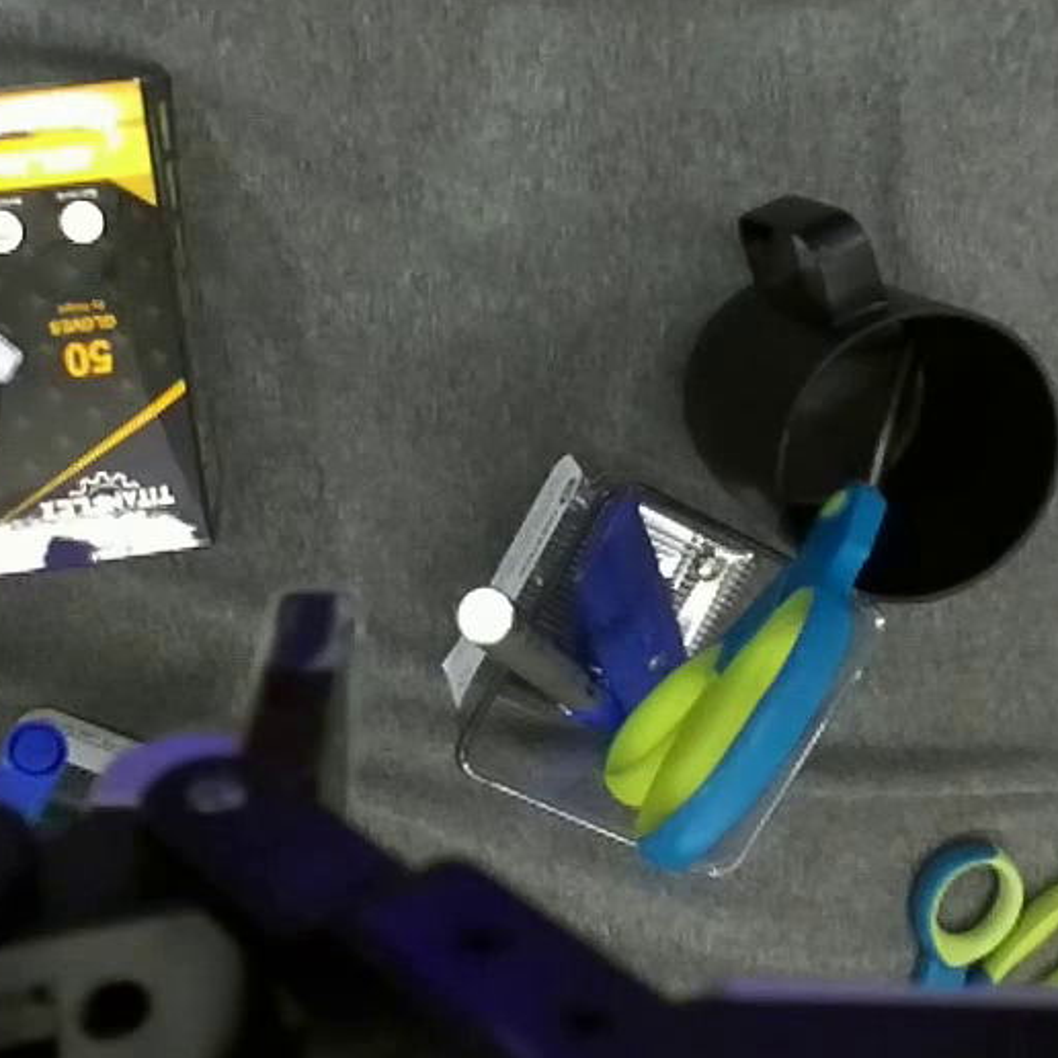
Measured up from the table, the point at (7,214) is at 5.6 cm.
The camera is 47.1 cm above the table.
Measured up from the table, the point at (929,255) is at 0.0 cm.
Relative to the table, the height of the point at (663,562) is 4.8 cm.
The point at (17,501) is 5.6 cm above the table.
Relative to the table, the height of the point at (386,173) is 0.0 cm.
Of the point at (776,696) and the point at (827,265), the point at (827,265) is lower.
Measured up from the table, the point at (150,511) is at 5.5 cm.
